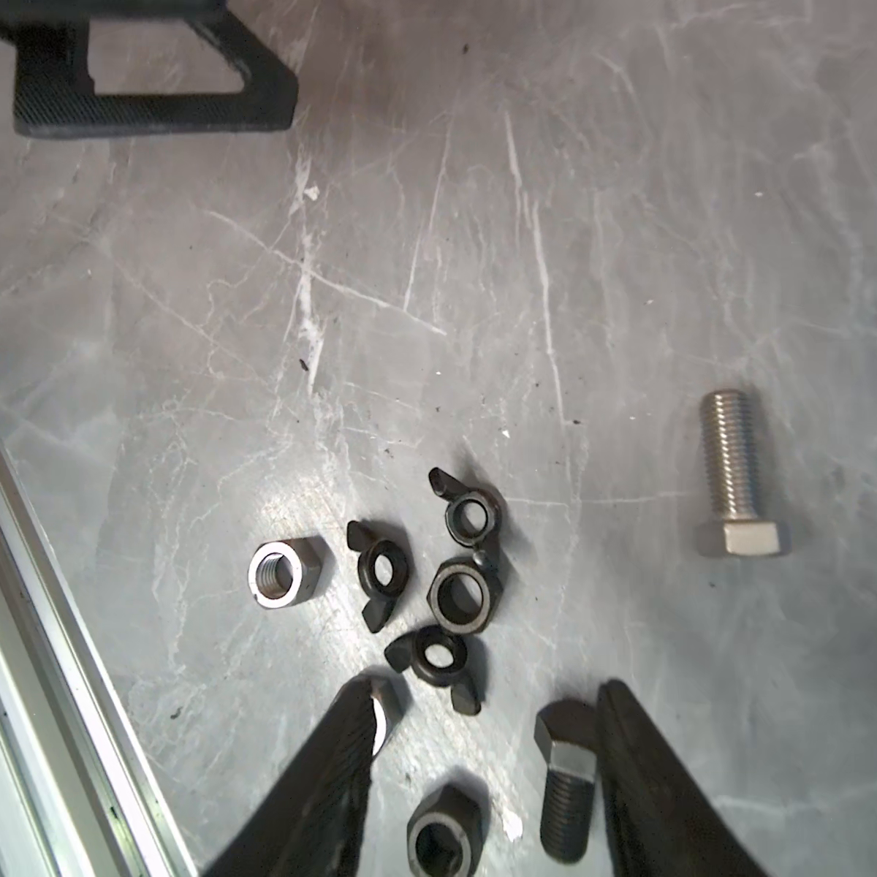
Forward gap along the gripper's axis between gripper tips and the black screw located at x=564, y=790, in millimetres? 28 millimetres
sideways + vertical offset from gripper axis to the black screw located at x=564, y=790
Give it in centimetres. right by 2.6 centimetres, down by 7.7 centimetres
